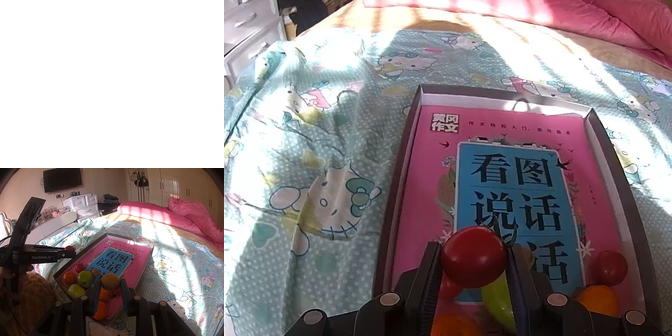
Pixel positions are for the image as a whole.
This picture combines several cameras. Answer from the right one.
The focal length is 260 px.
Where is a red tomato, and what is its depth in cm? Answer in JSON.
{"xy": [474, 262], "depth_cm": 10.1}
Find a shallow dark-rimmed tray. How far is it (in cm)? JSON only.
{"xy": [609, 164], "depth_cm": 26.1}
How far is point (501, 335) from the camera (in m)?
0.167
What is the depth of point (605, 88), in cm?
42.5
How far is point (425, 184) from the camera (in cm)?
23.5
